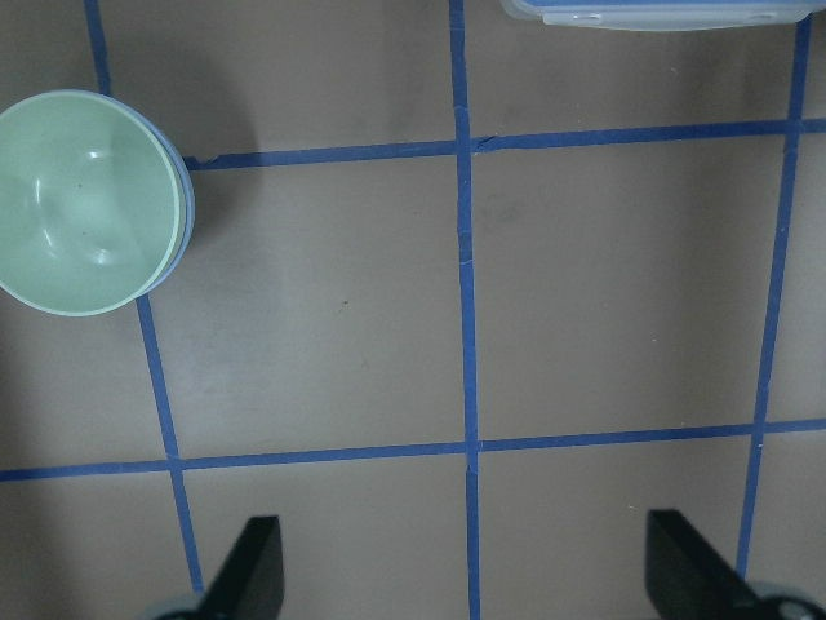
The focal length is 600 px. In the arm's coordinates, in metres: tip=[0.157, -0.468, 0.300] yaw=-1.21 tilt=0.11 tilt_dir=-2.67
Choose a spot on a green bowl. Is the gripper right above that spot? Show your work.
Green bowl: at (93, 196)
Going straight down, the gripper lands at: (426, 299)
Error right in the image ~ -0.231 m
Error up in the image ~ 0.084 m
Image right, in the arm's axes = (cos(yaw), sin(yaw)) = (cos(-1.21), sin(-1.21)) = (0.353, -0.936)
Image up, in the arm's axes = (-sin(yaw), cos(yaw)) = (0.936, 0.353)
Move = error right * image right + error up * image up = -0.231 * (0.353, -0.936) + 0.084 * (0.936, 0.353) = (-0.003, 0.246) m
Goal = tip + move = (0.157, -0.468) + (-0.003, 0.246) = (0.154, -0.222) m
Length of the move = sqrt((-0.003)**2 + 0.246**2) = 0.246 m
Lined up (within 0.02 m)? 0.246 >= 0.02, so no
